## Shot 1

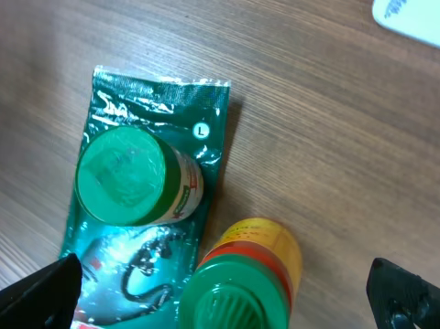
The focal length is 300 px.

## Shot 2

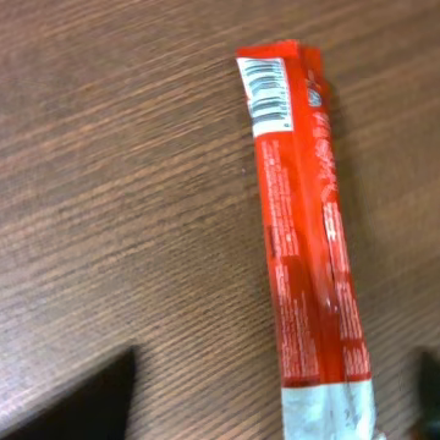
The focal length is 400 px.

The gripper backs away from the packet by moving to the left.
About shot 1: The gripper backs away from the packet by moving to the right.
